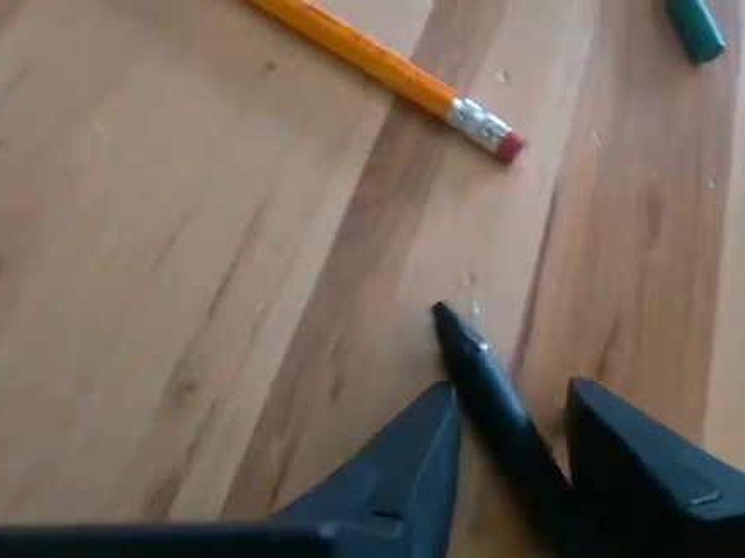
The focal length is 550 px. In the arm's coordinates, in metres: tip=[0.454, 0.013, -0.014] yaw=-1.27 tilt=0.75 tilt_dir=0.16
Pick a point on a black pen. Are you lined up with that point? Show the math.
Black pen: at (478, 383)
Where the gripper would land, going straight down: (506, 402)
Gap right in the image ≈ -0.009 m
Gap up in the image ≈ -0.001 m
Image right, in the arm's axes = (cos(yaw), sin(yaw)) = (cos(-1.27), sin(-1.27)) = (0.296, -0.955)
Image up, in the arm's axes = (-sin(yaw), cos(yaw)) = (0.955, 0.296)
Move = gap right × image right + gap up × image up = -0.009 × (0.296, -0.955) + (-0.001) × (0.955, 0.296) = (-0.004, 0.008) m
New position = tip + move = (0.454, 0.013) + (-0.004, 0.008) = (0.450, 0.021) m
Distance to move = √((-0.004)² + 0.008²) = 0.009 m
Lined up (within 0.02 m)? 0.009 < 0.02, so yes
